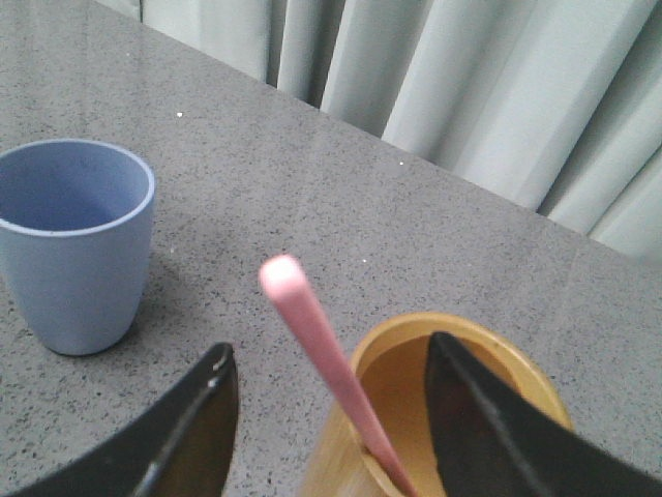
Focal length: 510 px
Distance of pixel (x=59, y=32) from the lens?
0.596 metres
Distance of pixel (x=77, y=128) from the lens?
0.463 metres
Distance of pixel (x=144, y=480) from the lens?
0.064 metres
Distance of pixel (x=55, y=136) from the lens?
0.448 metres
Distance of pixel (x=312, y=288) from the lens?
0.377 metres
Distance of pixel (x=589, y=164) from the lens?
0.493 metres
